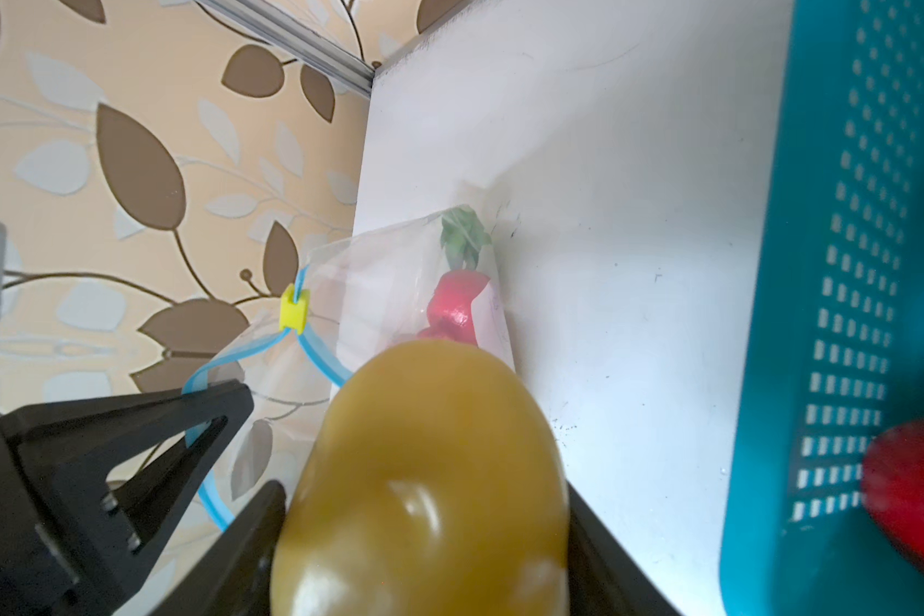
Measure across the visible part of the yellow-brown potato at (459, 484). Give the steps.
Actual size ≈ 5.3 cm
Edges: (298, 484), (565, 484)
Apparent size = 565 − 298 = 267 px
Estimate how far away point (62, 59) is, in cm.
43.1
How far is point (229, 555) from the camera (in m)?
0.067
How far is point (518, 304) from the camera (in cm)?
33.2
